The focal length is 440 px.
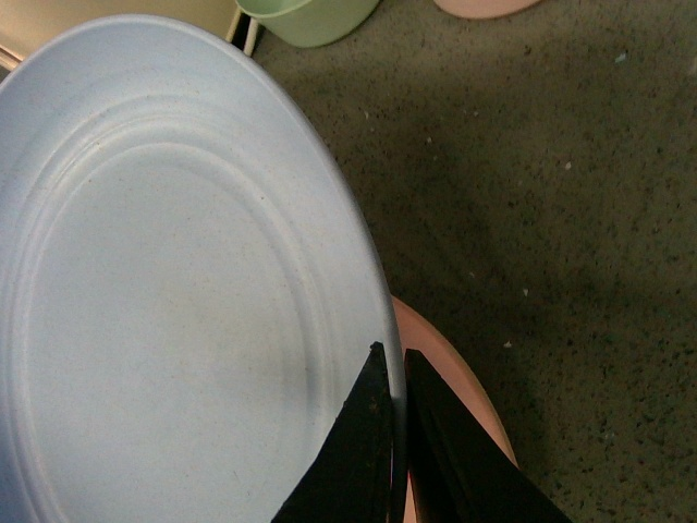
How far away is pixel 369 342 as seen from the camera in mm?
110

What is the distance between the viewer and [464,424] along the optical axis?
74 millimetres

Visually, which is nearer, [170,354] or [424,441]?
[424,441]

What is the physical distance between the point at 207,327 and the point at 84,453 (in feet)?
0.264

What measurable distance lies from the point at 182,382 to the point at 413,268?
131mm

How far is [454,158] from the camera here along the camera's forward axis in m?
0.239

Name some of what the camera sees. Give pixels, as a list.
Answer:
- pink plate (451,382)

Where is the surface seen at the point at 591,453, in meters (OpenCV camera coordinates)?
(0.097, 0.074, 0.171)

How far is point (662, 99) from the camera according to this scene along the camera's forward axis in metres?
0.198

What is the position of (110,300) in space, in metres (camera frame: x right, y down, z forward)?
(-0.088, 0.012, 0.158)

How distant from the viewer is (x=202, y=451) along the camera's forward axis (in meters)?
0.137

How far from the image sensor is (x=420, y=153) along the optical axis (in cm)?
25.0

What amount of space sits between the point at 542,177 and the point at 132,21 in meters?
0.184

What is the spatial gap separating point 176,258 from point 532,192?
0.546 ft

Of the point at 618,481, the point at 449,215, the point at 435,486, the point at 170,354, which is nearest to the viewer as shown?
the point at 435,486

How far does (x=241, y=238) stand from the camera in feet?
0.438

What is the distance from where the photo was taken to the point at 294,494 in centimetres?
6.0

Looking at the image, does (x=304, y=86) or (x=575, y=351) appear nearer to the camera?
(x=575, y=351)
